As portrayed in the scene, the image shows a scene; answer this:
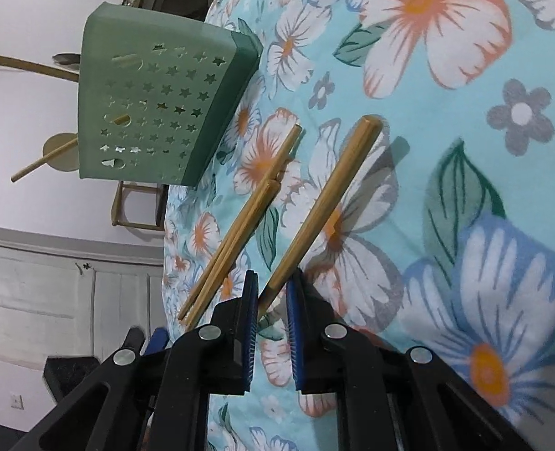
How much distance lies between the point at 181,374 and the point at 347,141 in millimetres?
93

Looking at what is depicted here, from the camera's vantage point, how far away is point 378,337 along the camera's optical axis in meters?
0.079

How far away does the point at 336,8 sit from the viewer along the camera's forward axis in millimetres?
102

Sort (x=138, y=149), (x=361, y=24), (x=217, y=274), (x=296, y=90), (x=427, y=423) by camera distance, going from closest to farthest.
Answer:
(x=427, y=423), (x=361, y=24), (x=296, y=90), (x=217, y=274), (x=138, y=149)

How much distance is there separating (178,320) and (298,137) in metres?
0.281

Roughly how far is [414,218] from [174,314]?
0.338 metres

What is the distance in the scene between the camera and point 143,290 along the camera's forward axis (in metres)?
1.766

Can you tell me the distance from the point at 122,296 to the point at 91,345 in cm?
41.8

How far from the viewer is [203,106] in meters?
0.226

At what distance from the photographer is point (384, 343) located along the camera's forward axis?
0.252 ft

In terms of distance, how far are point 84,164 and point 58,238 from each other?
165.8 centimetres

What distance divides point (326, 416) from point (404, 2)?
159 mm

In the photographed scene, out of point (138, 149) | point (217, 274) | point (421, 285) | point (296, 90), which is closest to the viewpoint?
point (421, 285)

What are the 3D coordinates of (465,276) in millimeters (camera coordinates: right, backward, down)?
(45, -56, 13)

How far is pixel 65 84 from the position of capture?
1.806m

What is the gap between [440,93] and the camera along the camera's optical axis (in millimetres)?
63

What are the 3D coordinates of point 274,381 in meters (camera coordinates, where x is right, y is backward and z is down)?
(-0.001, -0.125, 0.078)

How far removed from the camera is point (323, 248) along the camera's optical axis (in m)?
0.107

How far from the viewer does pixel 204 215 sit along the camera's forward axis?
22.8cm

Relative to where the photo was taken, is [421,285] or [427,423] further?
[421,285]

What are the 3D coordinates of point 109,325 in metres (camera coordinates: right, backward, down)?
(-1.106, -1.537, 0.680)

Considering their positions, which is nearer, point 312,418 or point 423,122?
point 423,122

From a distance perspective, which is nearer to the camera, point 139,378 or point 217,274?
point 139,378
